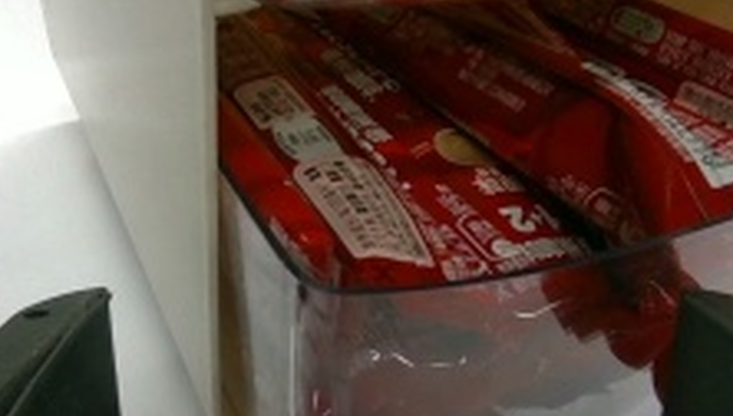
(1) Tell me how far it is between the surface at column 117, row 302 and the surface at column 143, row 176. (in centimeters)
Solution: Somewhere around 6.2 centimeters.
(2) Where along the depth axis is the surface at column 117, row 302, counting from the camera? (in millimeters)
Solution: 179 millimeters, roughly.
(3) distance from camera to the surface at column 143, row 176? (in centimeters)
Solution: The camera is 13.1 centimeters from the surface at column 143, row 176.
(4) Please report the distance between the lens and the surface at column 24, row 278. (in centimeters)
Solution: Looks like 18.2 centimeters.
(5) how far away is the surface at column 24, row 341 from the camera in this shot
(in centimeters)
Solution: I'd estimate 7.8 centimeters.
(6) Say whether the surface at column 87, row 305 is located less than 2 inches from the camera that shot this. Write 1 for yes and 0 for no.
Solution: 0
